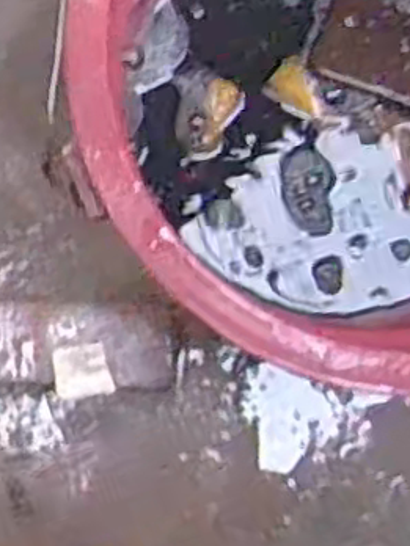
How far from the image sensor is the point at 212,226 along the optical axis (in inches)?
19.71

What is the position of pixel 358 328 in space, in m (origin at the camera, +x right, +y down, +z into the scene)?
(0.074, 0.026, 0.494)

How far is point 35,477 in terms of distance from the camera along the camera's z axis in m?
0.584

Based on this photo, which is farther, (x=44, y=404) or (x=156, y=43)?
(x=44, y=404)

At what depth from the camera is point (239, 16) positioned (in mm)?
508

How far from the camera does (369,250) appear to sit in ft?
1.664

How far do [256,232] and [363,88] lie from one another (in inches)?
3.68

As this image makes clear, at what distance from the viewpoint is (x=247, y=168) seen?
50.4 cm

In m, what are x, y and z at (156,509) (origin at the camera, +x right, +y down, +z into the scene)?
(-0.029, 0.134, 0.592)

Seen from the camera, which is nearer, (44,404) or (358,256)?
(358,256)

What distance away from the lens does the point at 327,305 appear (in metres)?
0.499

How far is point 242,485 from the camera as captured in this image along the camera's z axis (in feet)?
1.961

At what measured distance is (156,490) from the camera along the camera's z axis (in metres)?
0.592

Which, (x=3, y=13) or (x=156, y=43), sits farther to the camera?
(x=3, y=13)

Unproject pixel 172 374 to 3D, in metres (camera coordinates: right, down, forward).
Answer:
(-0.019, 0.058, 0.588)

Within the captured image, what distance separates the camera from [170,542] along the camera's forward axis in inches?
23.29

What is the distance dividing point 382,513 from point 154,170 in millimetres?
253

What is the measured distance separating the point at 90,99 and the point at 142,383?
237 millimetres

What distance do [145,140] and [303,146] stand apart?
81mm

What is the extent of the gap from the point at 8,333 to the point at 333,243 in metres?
0.200

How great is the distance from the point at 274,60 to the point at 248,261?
0.107m
